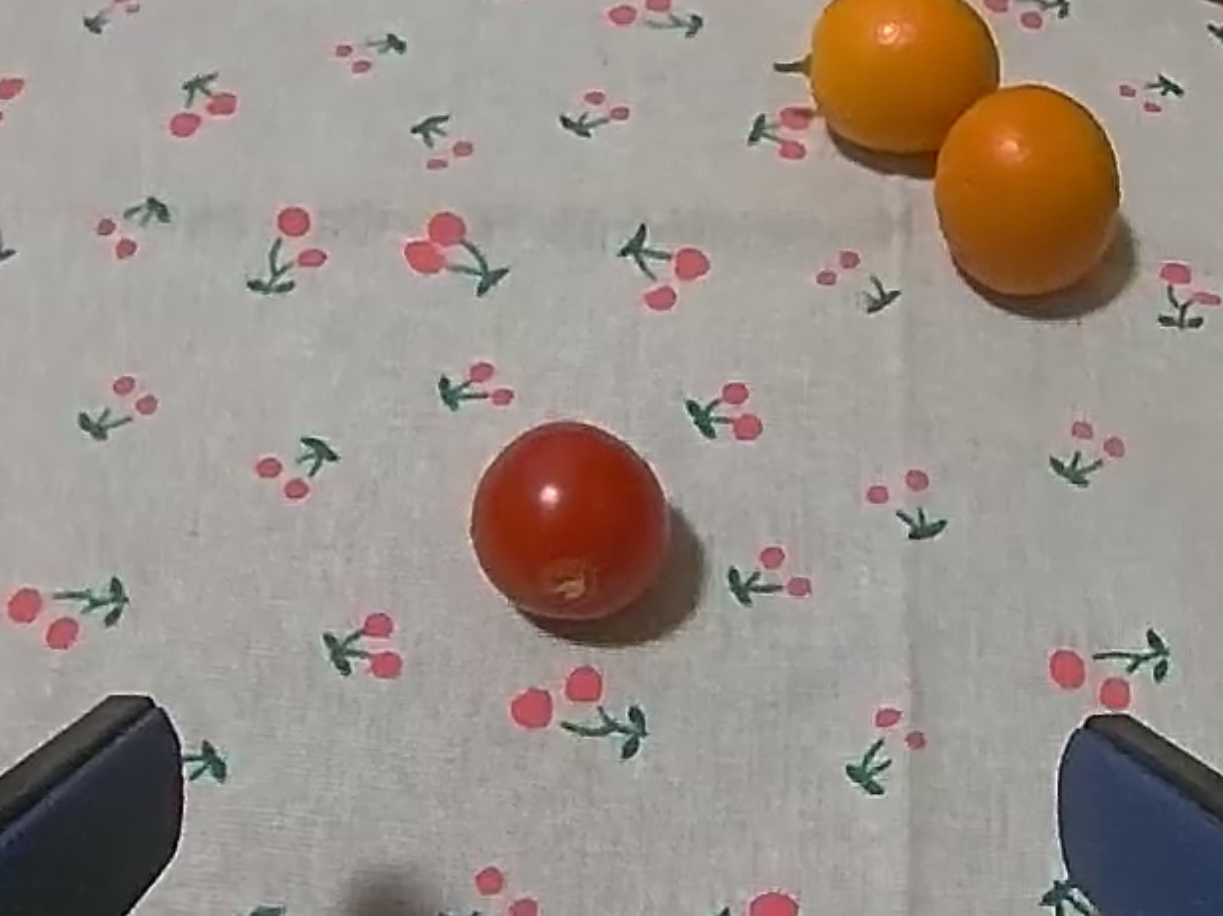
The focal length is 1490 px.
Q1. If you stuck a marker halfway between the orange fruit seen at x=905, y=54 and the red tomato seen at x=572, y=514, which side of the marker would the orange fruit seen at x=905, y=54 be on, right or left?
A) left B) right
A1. B) right

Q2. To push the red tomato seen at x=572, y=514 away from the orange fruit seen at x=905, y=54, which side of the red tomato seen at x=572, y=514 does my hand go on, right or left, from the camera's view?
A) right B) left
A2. A) right

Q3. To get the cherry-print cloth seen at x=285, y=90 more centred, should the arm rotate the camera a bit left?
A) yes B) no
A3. A) yes

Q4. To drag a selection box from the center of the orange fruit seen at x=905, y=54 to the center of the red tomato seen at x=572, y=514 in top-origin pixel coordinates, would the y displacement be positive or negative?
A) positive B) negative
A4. A) positive

